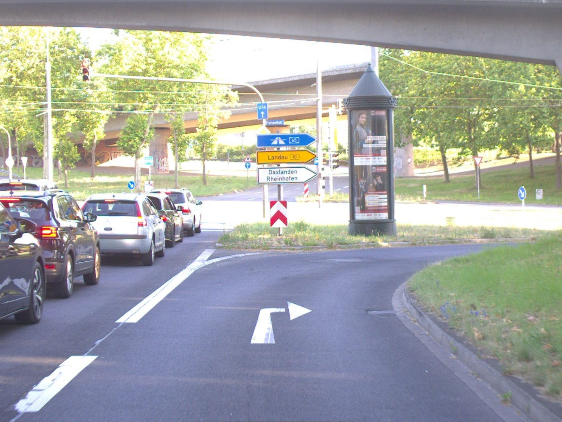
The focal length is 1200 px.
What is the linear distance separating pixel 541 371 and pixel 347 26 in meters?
21.4

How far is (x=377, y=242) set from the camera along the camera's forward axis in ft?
112

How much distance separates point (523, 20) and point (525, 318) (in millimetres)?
17276

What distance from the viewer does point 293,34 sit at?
3021cm

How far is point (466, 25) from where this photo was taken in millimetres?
28600

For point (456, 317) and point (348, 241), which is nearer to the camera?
point (456, 317)

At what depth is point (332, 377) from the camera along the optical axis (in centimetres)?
966

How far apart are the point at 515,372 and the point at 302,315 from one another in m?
5.91

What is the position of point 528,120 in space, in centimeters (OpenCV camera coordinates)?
(1620, -588, 7894)

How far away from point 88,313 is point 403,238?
72.3ft

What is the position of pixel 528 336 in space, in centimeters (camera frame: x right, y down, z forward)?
(212, 106, 1032)

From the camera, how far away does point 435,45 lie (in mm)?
28857

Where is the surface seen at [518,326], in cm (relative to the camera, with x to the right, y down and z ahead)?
(230, 111, 1167)

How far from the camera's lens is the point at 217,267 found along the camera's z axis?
77.6 ft

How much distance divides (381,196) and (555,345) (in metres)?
27.6

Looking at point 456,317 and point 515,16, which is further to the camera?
point 515,16

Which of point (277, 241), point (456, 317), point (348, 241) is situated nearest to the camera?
point (456, 317)

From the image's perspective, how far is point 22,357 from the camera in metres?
10.7

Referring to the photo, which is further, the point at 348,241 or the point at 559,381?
the point at 348,241

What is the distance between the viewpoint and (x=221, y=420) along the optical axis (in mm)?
7693

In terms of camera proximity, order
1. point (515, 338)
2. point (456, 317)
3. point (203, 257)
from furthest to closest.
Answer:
1. point (203, 257)
2. point (456, 317)
3. point (515, 338)

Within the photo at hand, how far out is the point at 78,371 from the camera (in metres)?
9.69

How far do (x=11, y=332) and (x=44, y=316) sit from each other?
1448 mm
